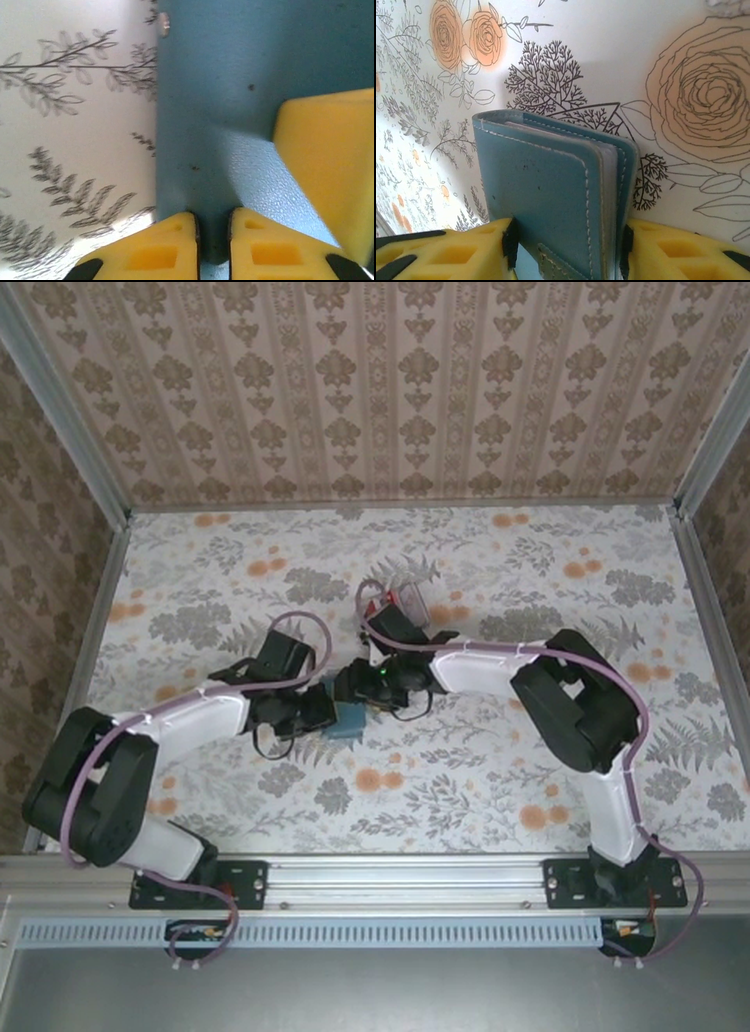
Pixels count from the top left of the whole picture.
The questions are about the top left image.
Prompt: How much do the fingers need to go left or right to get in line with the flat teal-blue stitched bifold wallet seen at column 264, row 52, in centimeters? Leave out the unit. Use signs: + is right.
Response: +1.4

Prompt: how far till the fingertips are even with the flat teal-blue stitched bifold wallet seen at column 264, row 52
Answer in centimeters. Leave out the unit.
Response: 0.9

